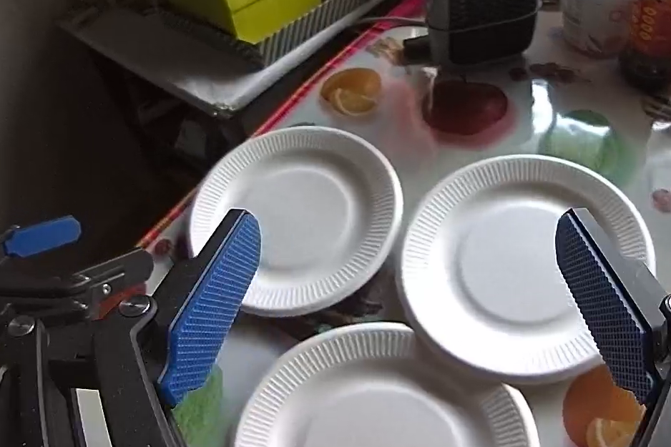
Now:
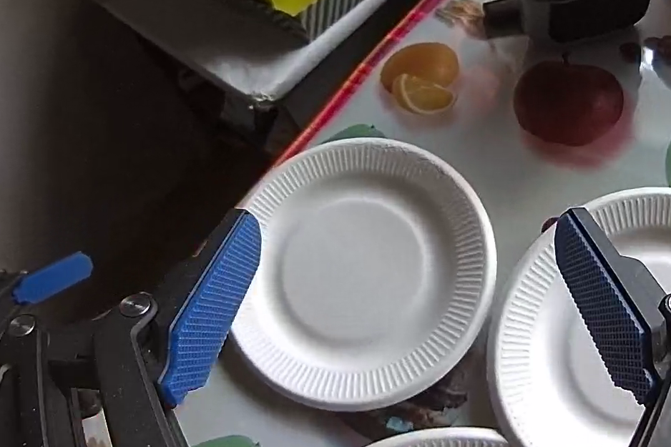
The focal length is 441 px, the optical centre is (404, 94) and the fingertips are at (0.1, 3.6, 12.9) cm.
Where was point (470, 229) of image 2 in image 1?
[385, 188]
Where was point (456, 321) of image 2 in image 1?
[369, 250]
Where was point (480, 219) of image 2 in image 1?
[391, 178]
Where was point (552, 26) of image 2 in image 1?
[451, 51]
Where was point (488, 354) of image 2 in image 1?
[396, 273]
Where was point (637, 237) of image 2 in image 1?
[510, 189]
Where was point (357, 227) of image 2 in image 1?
[298, 189]
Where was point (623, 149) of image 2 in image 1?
[505, 137]
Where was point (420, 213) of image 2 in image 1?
[348, 178]
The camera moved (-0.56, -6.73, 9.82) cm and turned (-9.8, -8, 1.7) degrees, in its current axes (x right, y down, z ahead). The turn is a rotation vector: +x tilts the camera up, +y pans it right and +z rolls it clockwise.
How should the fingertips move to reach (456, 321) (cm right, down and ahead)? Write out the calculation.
Match in image 1: (369, 250)
Lens distortion: too large to triangulate
Estimated depth ≈ 21.5 cm
Right of the camera ≈ 2.8 cm
Down from the camera ≈ 12.3 cm
From the fingertips = (right, down, depth) - fingertips = (2.8, 12.3, 21.5) - (0.1, 3.6, 12.9) = (2.7, 8.7, 8.6) cm
Would closing now pinch that exact spot? no
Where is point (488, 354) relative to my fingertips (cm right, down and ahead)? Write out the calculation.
Match in image 1: (396, 273)
Lens distortion: too large to triangulate
Estimated depth ≈ 19.3 cm
Right of the camera ≈ 4.2 cm
Down from the camera ≈ 13.2 cm
From the fingertips = (right, down, depth) - fingertips = (4.2, 13.2, 19.3) - (0.1, 3.6, 12.9) = (4.1, 9.6, 6.4) cm
Would closing now pinch that exact spot? no
